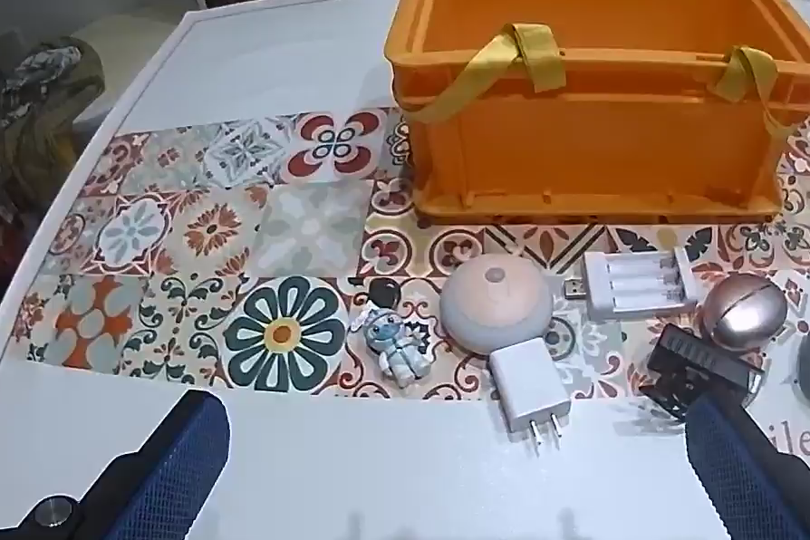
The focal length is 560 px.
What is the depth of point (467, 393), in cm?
33.6
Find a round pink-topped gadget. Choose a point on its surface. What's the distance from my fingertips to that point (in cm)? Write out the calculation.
Where the fingertips would meet: pixel (456, 383), depth ≈ 13.1 cm
Round pink-topped gadget: pixel (496, 302), depth ≈ 33.8 cm
Ahead = object depth − fingertip depth = 33.8 − 13.1 = 20.7 cm
Right of the fingertips ≈ 2.4 cm
Down from the fingertips ≈ 0.5 cm
Distance = √(ahead² + right² + down²) = √(20.7² + 2.4² + 0.5²) = 20.8 cm
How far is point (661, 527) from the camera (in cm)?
27.0
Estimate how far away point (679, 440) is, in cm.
30.1
